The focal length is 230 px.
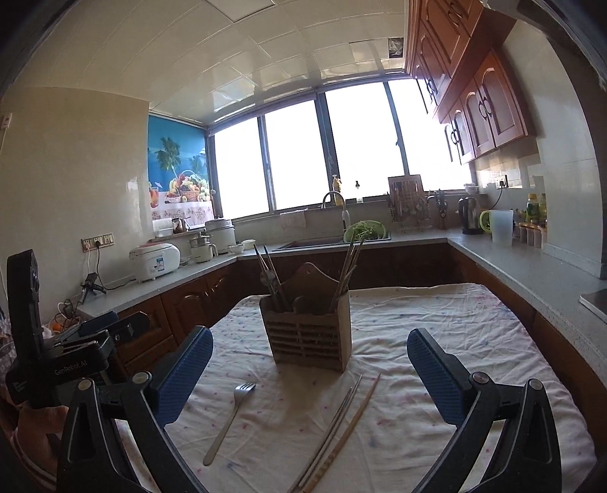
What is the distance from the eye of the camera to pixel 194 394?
0.33 meters

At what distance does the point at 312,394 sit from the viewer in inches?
12.75

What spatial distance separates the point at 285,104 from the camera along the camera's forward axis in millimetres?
1961

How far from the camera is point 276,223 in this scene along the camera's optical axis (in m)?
2.10

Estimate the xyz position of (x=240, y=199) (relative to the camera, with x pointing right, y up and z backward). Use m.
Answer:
(-0.733, 0.655, -2.380)

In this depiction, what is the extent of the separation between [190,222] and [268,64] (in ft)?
5.25

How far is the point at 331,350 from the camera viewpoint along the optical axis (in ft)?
1.22

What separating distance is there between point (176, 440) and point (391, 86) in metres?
2.56

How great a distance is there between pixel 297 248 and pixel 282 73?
1.53 metres

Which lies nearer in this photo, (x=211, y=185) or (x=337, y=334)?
(x=337, y=334)

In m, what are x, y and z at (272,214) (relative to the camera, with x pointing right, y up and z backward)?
(-0.349, 0.448, -2.227)

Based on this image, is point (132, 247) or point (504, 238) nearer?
point (504, 238)

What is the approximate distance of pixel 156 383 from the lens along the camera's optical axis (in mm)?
62

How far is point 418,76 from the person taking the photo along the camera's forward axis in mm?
1312

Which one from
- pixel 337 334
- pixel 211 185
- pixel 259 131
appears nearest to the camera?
pixel 337 334

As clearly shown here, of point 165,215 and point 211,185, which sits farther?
point 211,185

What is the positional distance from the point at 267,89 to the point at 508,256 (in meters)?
2.30

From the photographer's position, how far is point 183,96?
1458 mm

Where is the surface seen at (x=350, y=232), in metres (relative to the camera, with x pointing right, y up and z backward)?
(0.302, 0.200, -1.651)

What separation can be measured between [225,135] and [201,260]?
156.7cm

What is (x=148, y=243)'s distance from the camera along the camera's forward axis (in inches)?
57.44

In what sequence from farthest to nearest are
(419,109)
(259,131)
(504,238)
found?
1. (259,131)
2. (419,109)
3. (504,238)

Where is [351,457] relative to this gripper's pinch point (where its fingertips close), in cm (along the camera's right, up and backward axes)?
(5.0, -19.5, -6.7)

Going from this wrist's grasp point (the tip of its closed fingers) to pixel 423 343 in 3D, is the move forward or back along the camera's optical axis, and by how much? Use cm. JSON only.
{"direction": "back", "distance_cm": 3.9}

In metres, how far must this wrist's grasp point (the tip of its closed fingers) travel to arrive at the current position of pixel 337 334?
0.25

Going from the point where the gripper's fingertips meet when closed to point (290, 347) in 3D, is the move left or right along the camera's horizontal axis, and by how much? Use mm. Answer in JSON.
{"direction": "left", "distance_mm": 35}

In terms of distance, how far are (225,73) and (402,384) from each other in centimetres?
210.1
